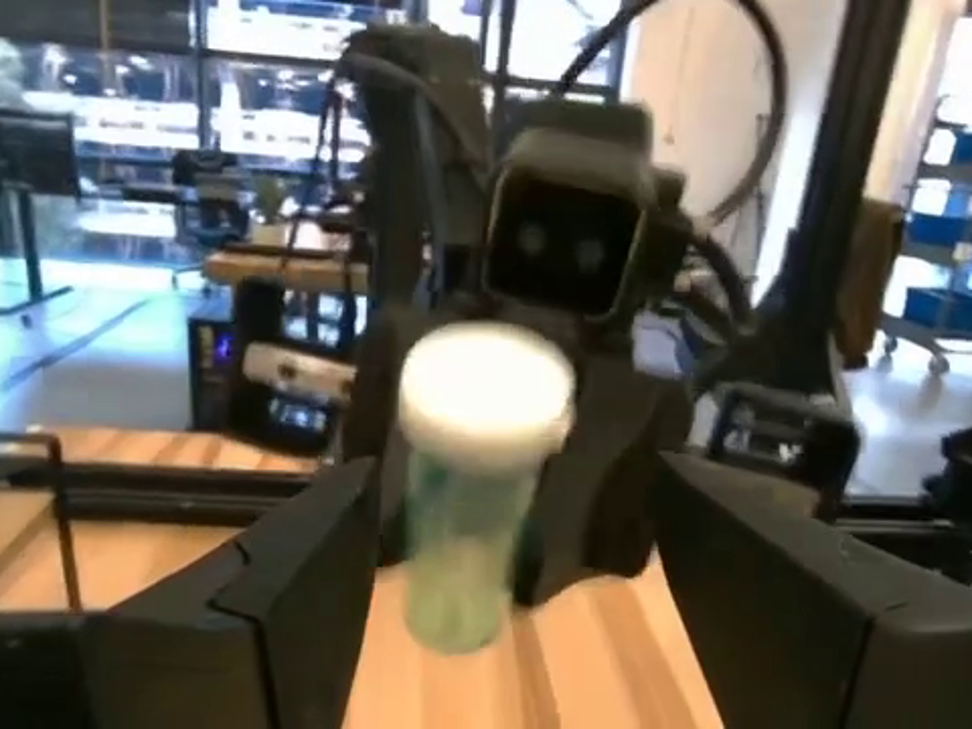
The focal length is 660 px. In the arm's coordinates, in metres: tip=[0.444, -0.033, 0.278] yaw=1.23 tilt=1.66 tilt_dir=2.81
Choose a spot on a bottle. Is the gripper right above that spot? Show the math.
Bottle: at (478, 487)
Going straight down, the gripper lands at: (515, 485)
Offset right in the image ~ -0.006 m
Offset up in the image ~ -0.003 m
Image right, in the arm's axes = (cos(yaw), sin(yaw)) = (cos(1.23), sin(1.23)) = (0.334, 0.942)
Image up, in the arm's axes = (-sin(yaw), cos(yaw)) = (-0.942, 0.334)
Move = offset right * image right + offset up * image up = -0.006 * (0.334, 0.942) + (-0.003) * (-0.942, 0.334) = (0.001, -0.007) m
Goal = tip + move = (0.444, -0.033) + (0.001, -0.007) = (0.445, -0.040) m
Distance to move = sqrt(0.001**2 + (-0.007)**2) = 0.007 m
Lined up (within 0.02 m)? 0.007 < 0.02, so yes
